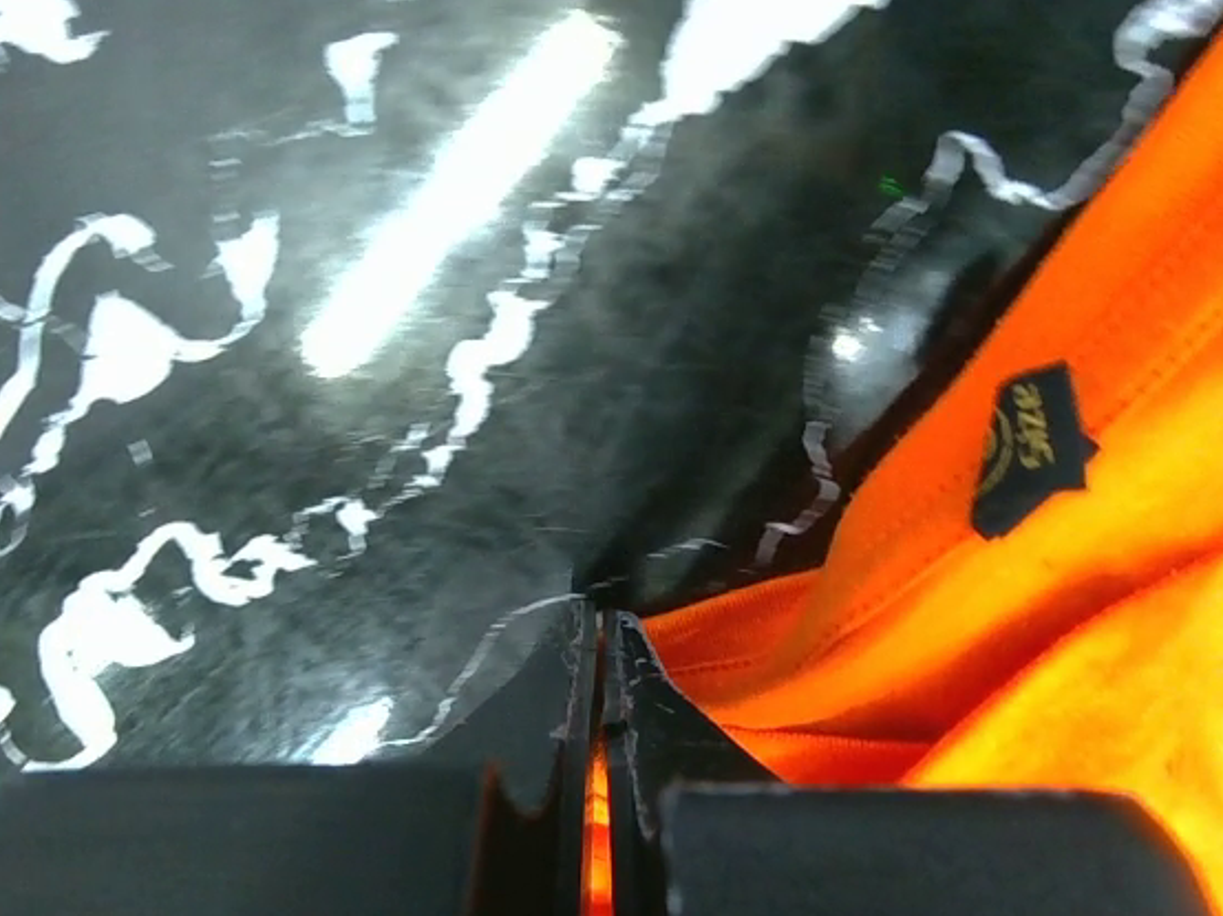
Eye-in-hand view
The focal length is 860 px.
<question>Given the location of the orange cloth at column 1124, row 645, what camera-frame translation (left/right, up/down, forward/back) would bring the small dark label at column 1040, row 451 to it? Report lengths in centimeters. Positive means right and down and forward. Answer in JSON.</question>
<answer>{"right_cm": 1.9, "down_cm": 2.8, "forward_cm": 1.3}</answer>
<question>Is the width of the small dark label too great for fingers that open to 2.6 centimeters? Answer in JSON.</question>
<answer>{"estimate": false}</answer>
